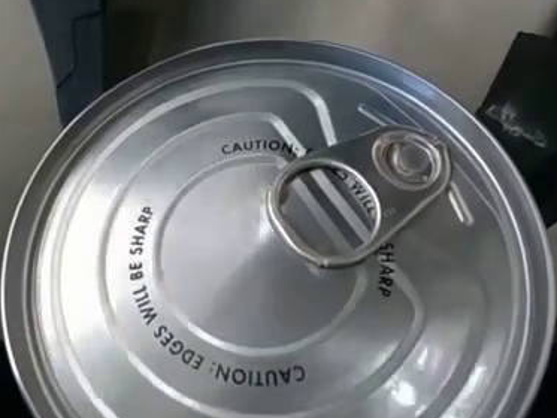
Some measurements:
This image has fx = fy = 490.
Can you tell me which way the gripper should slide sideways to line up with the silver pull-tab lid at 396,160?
right
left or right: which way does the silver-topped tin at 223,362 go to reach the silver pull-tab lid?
right
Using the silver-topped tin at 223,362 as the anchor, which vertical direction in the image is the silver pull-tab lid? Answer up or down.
up
